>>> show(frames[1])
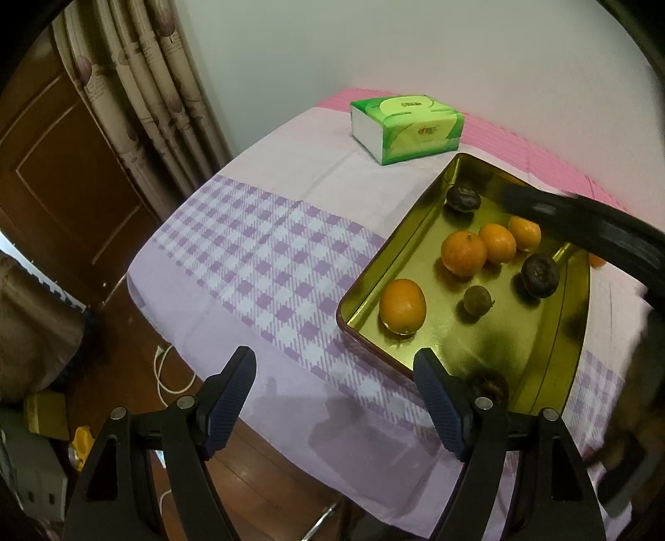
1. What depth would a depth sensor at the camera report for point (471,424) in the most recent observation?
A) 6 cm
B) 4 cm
A
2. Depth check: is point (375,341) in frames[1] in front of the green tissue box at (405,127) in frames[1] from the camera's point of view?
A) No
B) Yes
B
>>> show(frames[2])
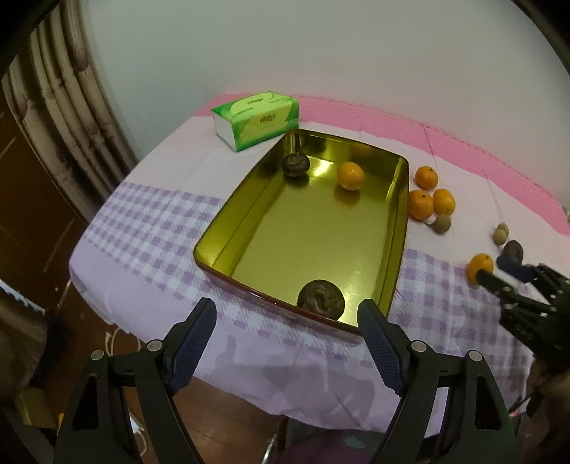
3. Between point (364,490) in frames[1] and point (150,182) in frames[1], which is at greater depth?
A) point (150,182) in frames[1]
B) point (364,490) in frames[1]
A
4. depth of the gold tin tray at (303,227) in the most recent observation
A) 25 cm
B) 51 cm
A
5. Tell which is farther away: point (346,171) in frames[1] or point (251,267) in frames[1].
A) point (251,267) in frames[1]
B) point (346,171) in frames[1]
B
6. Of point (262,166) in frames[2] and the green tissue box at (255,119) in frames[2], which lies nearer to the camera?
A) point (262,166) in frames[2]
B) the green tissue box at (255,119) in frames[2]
A
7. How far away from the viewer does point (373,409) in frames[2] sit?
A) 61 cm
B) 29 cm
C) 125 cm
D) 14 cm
D
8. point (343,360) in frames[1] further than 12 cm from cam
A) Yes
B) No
A
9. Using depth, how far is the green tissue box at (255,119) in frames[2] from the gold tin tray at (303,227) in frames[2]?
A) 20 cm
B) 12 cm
A
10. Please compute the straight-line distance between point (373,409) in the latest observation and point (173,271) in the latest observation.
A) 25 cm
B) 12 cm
A
